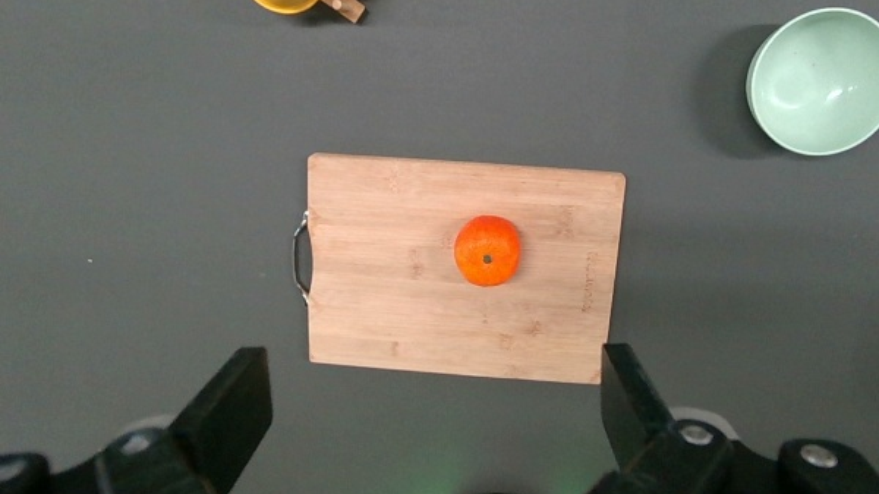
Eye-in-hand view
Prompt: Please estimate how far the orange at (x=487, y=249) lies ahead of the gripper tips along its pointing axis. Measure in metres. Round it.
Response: Approx. 0.37 m

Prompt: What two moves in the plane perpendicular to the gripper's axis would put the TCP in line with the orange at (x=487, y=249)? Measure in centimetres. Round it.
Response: Right by 2 cm / down by 5 cm

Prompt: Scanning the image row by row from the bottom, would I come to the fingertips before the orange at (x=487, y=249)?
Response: Yes

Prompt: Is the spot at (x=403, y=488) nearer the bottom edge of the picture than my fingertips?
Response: Yes

